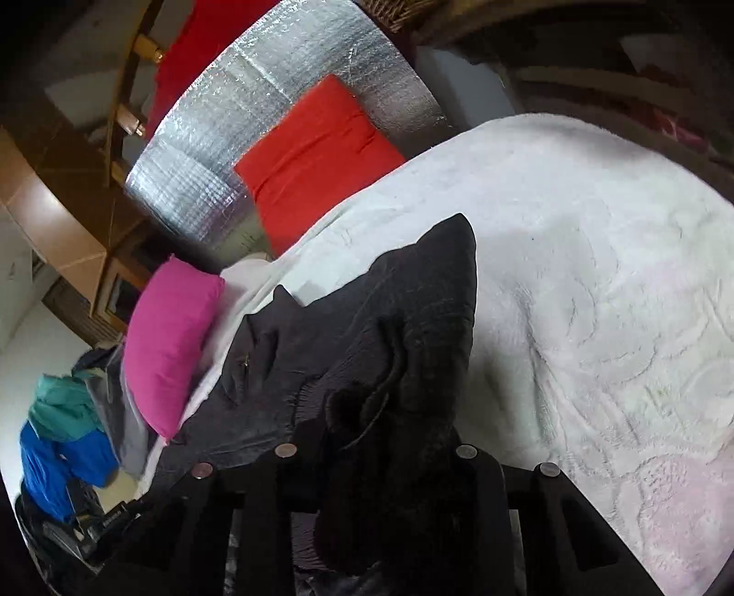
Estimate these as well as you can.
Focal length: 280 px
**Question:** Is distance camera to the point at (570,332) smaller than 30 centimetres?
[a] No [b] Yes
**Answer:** b

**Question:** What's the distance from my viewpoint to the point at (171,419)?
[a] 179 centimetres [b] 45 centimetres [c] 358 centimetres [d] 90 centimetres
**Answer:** b

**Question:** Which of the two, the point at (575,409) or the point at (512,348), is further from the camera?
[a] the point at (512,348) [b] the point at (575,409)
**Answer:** a

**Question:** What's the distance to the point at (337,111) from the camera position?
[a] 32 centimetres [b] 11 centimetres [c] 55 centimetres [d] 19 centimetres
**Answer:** c

